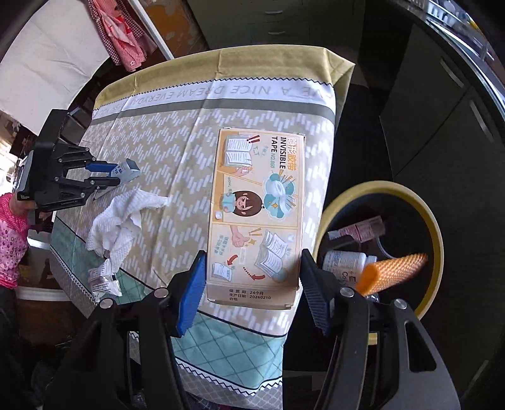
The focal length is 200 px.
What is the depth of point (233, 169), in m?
0.125
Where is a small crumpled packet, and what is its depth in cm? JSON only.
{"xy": [103, 279], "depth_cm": 20.3}
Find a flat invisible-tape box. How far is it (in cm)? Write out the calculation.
Position in the image: (257, 214)
Opposite edges: (209, 216), (303, 222)
Size in the image = sqrt((303 - 209)^2 + (222 - 216)^2) = 94 px
Physical size ≈ 5.8 cm
Depth = focal length * physical size / size in the image = 200 * 5.8 / 94 = 12.3 cm
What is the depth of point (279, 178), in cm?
12.2
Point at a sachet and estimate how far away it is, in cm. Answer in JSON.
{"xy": [127, 169], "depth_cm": 24.9}
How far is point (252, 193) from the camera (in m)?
0.121
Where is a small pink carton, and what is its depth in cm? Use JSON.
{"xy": [360, 230], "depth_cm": 30.4}
